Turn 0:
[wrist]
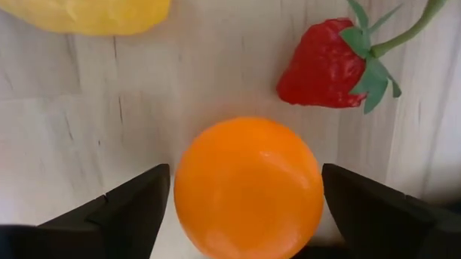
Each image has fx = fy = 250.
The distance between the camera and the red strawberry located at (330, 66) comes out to 8.4 cm.
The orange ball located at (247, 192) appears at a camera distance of 8.4 cm.
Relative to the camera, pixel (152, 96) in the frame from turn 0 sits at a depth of 10.4 cm.
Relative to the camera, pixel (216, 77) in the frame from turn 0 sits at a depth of 10.5 cm.
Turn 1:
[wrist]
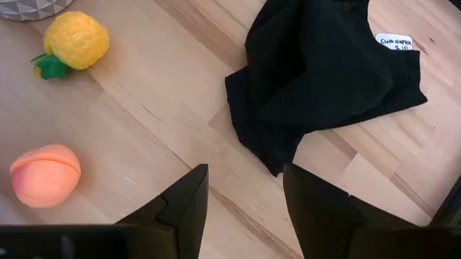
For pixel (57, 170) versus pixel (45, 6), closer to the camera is pixel (57, 170).
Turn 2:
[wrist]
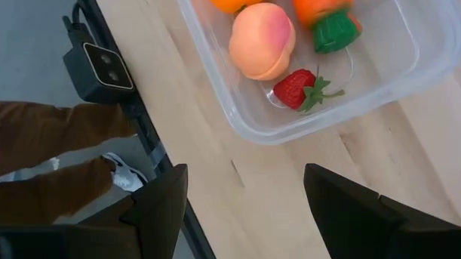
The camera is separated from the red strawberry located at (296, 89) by 18.8 cm.
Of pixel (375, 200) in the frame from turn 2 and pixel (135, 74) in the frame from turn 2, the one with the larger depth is pixel (135, 74) in the frame from turn 2.
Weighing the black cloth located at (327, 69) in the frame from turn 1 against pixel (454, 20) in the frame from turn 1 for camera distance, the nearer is the black cloth located at (327, 69) in the frame from turn 1.
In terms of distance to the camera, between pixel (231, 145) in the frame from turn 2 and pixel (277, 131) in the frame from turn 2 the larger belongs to pixel (231, 145) in the frame from turn 2.
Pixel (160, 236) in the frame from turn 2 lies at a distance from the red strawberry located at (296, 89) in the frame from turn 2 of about 15.0 cm.
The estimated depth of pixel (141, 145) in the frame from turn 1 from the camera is 25.6 cm.
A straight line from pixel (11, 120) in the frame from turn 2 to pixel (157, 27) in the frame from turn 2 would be 81.9 cm long.
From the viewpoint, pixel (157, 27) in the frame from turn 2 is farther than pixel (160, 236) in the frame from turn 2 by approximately 17.5 cm.
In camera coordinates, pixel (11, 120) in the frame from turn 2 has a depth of 76.7 cm.
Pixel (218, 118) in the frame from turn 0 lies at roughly 10.9 cm from the camera.
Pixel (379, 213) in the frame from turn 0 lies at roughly 7.4 cm from the camera.
